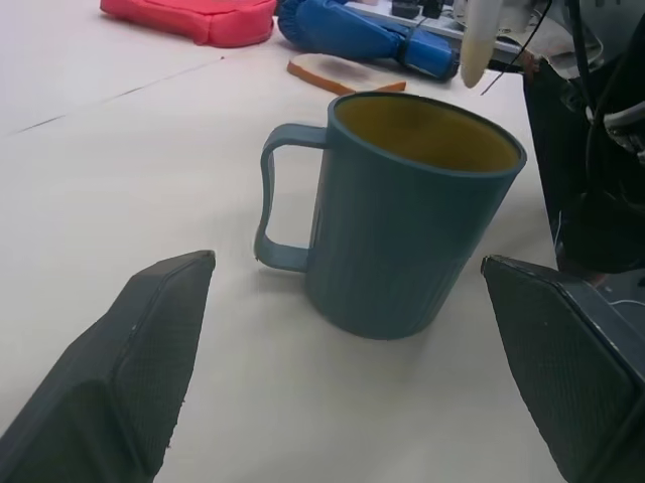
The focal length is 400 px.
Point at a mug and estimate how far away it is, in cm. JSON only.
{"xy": [419, 171], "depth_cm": 13.4}
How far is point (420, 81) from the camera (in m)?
0.520
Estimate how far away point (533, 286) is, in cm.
7.9
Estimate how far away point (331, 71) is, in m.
0.479
